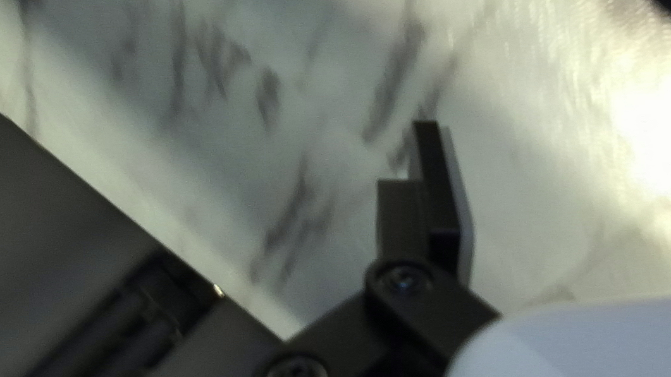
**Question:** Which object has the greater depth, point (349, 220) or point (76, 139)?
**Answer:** Point (76, 139)

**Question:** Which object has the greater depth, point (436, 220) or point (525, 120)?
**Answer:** Point (525, 120)

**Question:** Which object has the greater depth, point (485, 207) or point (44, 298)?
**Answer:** Point (44, 298)

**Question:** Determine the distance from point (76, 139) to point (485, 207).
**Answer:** 25.0 centimeters

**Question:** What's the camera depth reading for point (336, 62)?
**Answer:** 31.7 centimeters

